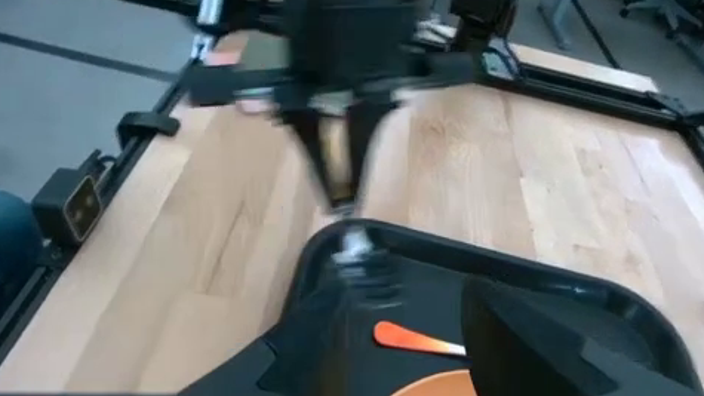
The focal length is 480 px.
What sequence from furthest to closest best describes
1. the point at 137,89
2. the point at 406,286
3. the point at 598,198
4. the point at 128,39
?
the point at 128,39 > the point at 137,89 > the point at 598,198 > the point at 406,286

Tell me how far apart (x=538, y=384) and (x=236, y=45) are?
2.197ft

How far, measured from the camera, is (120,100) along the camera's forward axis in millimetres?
1958

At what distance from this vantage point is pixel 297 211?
18.40 inches

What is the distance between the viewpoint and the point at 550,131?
0.665m

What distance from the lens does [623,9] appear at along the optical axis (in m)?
3.777

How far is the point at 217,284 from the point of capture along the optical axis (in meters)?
0.392

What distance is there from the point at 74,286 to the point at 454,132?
45.2 centimetres

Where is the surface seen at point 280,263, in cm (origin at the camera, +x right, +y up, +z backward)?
(-6.2, -5.7, -41.9)

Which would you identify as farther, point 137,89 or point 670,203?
point 137,89

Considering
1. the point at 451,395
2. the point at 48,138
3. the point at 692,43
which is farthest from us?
the point at 692,43

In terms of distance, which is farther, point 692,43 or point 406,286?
point 692,43

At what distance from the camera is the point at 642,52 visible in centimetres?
320.6

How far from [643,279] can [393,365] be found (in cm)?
30.1

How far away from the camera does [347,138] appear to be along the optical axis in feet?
0.950

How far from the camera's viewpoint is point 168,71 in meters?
2.157

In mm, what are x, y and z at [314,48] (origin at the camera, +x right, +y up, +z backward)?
(-18, 74, -241)

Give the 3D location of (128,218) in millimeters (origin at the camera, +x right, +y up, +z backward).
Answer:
(-198, -19, -423)

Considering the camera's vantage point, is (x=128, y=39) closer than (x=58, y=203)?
No

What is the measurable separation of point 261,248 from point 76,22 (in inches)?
95.98

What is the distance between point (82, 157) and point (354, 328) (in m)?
1.633

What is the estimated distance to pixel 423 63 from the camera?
291mm

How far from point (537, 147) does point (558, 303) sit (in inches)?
10.07
